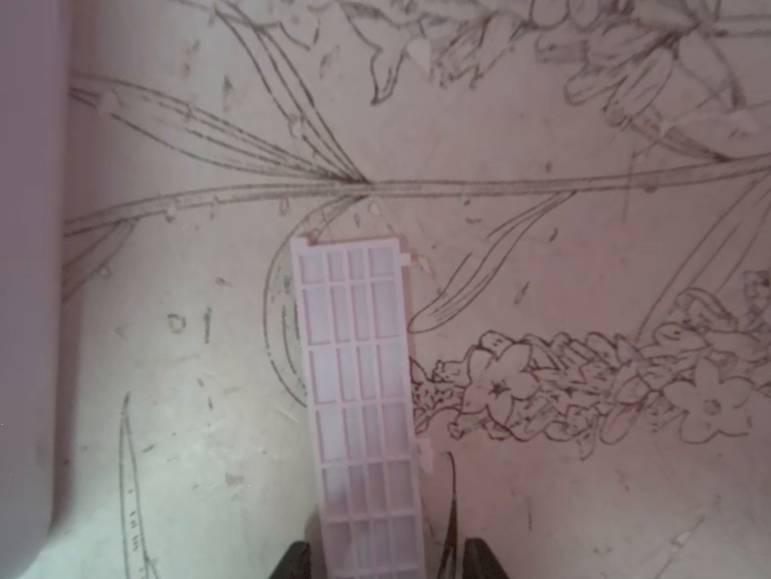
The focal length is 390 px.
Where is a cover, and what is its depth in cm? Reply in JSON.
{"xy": [364, 434], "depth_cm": 9.5}
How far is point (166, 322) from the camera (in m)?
0.092
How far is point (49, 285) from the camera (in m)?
0.084
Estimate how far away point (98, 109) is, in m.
0.086
